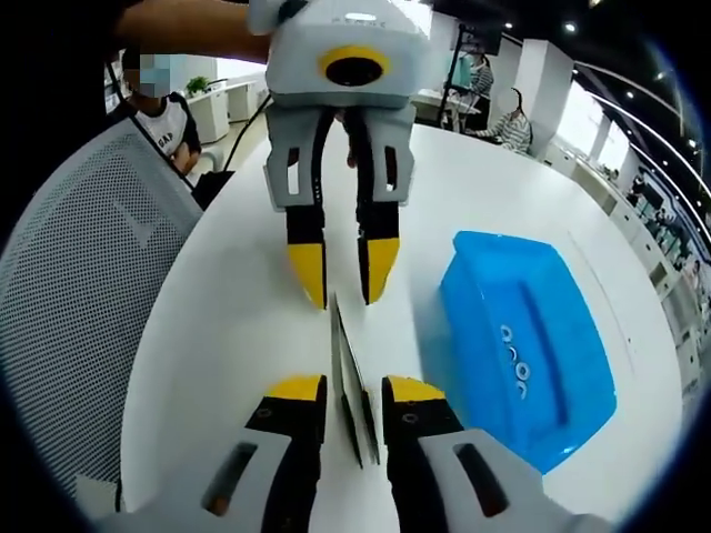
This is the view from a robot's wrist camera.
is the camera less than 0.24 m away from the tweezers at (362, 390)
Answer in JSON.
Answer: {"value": true}
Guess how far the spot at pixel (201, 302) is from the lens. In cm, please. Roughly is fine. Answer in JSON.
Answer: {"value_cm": 16}
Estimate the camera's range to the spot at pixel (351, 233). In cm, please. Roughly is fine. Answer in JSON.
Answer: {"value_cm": 22}
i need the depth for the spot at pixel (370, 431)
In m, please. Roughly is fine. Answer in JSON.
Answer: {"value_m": 0.11}
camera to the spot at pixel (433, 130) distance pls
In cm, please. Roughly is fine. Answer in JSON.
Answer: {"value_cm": 55}
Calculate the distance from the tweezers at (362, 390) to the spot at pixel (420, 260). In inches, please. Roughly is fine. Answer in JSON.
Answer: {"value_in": 5}
